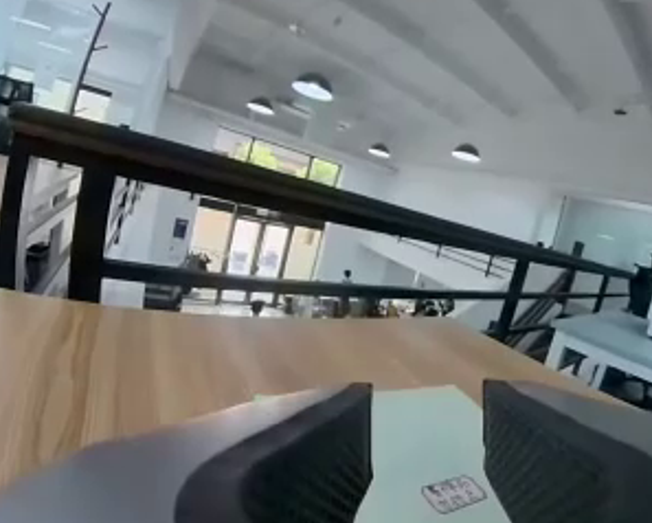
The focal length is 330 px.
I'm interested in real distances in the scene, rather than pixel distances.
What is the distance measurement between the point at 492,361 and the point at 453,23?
4843 millimetres

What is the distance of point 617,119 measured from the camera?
3905mm

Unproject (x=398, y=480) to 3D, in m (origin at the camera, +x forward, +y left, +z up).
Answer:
(0.249, -0.048, -0.179)

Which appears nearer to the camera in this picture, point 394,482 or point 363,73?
point 394,482

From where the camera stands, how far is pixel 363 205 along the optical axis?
2.593ft

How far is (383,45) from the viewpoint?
15.939ft

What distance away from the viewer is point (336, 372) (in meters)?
0.528

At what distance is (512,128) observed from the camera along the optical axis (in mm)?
5718

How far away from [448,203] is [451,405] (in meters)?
7.078

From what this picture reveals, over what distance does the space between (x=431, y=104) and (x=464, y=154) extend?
1727 millimetres

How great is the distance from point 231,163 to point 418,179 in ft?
24.259

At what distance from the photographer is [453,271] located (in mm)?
6943

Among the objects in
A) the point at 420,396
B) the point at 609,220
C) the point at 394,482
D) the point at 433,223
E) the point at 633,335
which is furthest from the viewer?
the point at 609,220

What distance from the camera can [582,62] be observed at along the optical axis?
321.2 centimetres

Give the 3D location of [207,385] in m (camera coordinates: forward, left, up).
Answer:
(0.430, 0.153, -0.155)

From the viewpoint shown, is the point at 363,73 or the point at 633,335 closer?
the point at 633,335

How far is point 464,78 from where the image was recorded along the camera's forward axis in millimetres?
4872

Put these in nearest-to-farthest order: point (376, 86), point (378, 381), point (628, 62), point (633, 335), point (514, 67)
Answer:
point (378, 381)
point (633, 335)
point (628, 62)
point (514, 67)
point (376, 86)

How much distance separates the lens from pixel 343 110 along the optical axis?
7216 millimetres

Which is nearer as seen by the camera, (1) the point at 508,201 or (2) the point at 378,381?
(2) the point at 378,381

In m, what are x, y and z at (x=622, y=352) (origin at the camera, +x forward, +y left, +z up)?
(0.857, -0.998, -0.367)

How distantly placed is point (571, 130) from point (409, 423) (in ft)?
21.856

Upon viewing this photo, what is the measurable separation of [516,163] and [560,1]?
369.6cm
